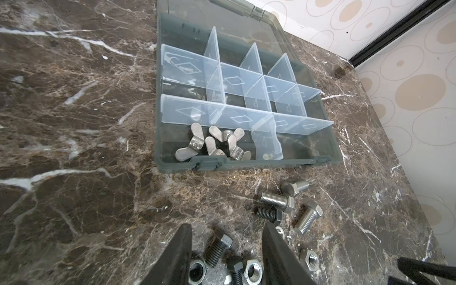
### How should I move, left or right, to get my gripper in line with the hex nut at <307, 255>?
right

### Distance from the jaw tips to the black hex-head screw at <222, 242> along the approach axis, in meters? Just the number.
0.048

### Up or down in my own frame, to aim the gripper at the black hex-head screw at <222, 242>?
down

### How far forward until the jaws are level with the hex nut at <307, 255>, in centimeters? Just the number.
7.0

